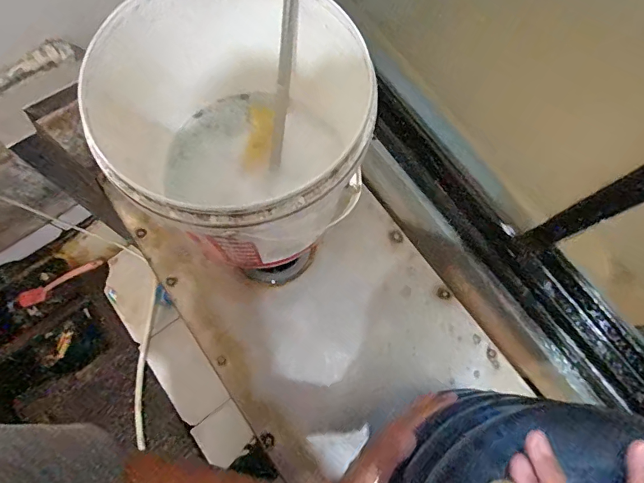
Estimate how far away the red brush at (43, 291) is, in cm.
143.1
